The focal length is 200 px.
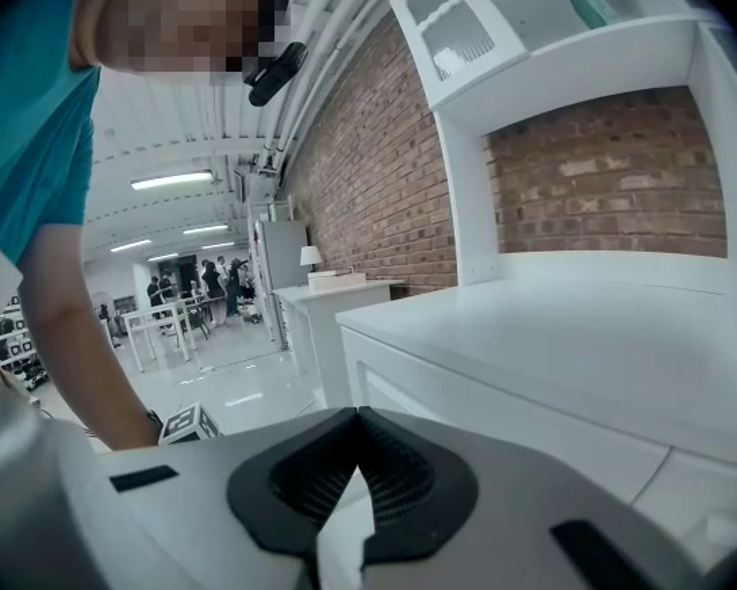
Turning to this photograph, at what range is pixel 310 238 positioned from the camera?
2.470 metres

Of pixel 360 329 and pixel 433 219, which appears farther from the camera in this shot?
pixel 433 219

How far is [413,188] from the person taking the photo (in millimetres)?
1007

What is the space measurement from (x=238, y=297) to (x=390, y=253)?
5.286m

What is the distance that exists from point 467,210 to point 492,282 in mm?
213

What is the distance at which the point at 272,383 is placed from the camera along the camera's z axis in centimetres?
153.1

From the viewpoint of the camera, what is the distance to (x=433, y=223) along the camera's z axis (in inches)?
37.34

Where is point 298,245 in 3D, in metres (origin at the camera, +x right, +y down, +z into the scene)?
(-0.819, -0.588, 2.328)

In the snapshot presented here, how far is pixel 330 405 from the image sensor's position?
0.962 metres

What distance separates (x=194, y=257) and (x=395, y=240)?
19.042ft

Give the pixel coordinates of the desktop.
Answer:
(597,344)

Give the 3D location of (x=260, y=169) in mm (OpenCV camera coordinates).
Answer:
(-1611, -1930, 2684)

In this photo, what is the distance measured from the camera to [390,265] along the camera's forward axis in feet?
4.181

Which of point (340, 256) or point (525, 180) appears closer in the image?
point (525, 180)

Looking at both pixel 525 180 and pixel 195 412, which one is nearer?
pixel 195 412

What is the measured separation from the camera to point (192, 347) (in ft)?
8.587

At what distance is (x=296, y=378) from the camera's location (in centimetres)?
160.9

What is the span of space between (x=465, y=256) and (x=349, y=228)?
123.3cm
